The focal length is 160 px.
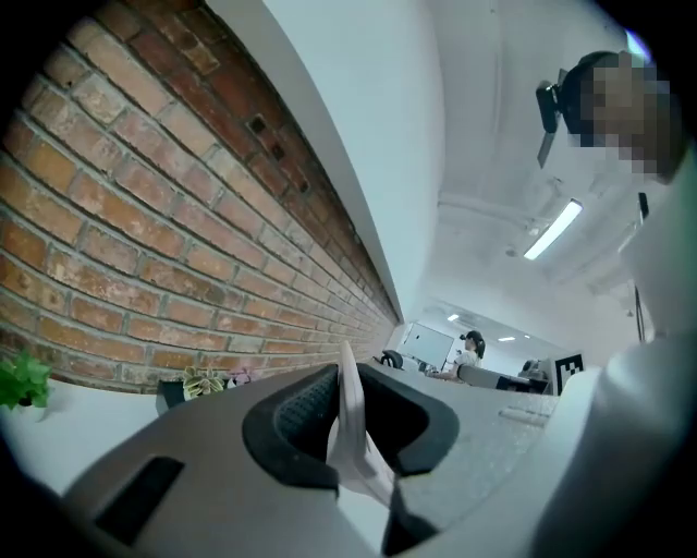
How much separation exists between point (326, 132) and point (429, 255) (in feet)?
9.07

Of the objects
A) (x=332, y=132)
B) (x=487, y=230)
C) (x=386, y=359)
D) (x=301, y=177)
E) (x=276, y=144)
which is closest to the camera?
(x=332, y=132)

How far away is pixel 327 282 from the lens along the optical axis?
2.189 feet

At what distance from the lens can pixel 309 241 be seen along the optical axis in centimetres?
51.2

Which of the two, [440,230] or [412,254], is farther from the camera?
[440,230]

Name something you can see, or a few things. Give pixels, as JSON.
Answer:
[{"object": "calculator", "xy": [352, 423]}]

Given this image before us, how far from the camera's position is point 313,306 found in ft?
2.08

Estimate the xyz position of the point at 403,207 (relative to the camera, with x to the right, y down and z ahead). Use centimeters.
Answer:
(26.4, -33.9, 72.9)

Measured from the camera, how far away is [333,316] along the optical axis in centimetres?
80.3

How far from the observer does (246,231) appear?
13.02 inches

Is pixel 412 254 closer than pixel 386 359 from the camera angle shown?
No

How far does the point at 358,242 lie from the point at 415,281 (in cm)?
142.8

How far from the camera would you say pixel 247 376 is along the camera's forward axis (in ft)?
1.03

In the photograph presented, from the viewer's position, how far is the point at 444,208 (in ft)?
6.00

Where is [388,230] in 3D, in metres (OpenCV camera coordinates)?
(0.165, -0.198, 0.652)

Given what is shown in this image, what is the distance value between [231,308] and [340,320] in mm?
601

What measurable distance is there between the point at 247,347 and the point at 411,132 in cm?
100.5

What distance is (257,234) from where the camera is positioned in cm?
35.7
